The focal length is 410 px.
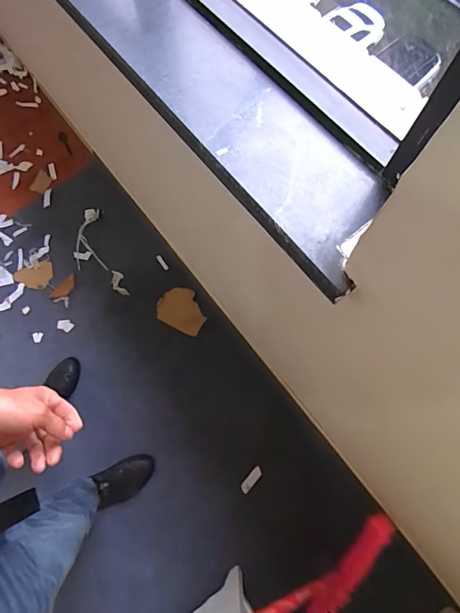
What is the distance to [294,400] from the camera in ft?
4.301

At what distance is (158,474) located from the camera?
1315 mm

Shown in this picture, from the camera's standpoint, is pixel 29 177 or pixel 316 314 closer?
pixel 316 314

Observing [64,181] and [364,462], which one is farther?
[64,181]

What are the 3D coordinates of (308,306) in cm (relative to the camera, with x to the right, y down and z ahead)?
(23.0, -0.5, 122.8)

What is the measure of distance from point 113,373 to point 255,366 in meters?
0.473

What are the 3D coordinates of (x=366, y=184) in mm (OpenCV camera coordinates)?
(168, -152, 498)

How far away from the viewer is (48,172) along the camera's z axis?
154.7cm

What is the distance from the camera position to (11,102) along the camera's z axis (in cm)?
163.2

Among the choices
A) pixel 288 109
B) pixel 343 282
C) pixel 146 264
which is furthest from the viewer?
pixel 146 264

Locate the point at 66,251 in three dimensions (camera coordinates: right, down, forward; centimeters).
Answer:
(-60.2, -20.5, 147.0)

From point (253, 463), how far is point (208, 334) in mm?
421

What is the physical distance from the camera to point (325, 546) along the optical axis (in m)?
1.189

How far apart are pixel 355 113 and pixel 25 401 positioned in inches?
20.90

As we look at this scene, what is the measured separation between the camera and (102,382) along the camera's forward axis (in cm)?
137.5

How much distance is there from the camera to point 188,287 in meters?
1.438

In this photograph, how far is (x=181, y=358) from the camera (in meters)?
1.398

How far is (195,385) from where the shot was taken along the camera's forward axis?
137.3 centimetres

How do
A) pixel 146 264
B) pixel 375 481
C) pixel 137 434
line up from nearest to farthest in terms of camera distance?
pixel 375 481
pixel 137 434
pixel 146 264

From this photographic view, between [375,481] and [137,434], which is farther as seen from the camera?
[137,434]

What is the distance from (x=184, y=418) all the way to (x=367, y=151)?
1.066 meters

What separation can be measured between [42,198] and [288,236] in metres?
1.348

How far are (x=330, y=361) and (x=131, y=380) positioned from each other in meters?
0.646
